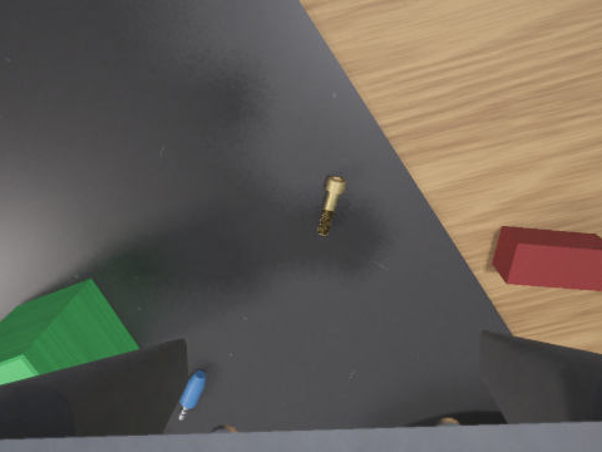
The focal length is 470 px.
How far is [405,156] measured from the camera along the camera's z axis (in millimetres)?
226

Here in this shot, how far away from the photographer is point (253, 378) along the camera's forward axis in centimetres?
28.2

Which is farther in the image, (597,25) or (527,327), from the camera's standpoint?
(527,327)

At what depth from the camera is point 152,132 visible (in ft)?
0.741

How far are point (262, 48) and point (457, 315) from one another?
17.5cm

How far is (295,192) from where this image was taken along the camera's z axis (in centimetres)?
23.5

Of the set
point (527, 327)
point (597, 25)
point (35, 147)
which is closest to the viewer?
point (597, 25)

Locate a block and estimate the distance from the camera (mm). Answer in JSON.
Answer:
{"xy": [553, 259], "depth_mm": 222}

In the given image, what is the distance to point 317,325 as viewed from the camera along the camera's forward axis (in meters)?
0.266

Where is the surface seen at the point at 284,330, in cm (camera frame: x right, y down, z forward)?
(-0.9, 6.0, 26.8)

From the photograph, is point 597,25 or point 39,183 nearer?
point 597,25

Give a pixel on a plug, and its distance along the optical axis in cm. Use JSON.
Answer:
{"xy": [192, 392], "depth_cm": 27.5}

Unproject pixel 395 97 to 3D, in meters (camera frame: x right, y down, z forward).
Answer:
(0.044, -0.060, 0.216)

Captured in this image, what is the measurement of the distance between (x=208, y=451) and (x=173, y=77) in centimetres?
18.6

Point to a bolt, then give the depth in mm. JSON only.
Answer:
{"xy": [330, 202], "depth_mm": 228}

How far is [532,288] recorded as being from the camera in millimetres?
253

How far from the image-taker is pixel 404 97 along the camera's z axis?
0.215 m

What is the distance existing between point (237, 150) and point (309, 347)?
12.1cm

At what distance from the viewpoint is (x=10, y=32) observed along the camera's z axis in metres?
0.211

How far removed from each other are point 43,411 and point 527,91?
0.219 meters
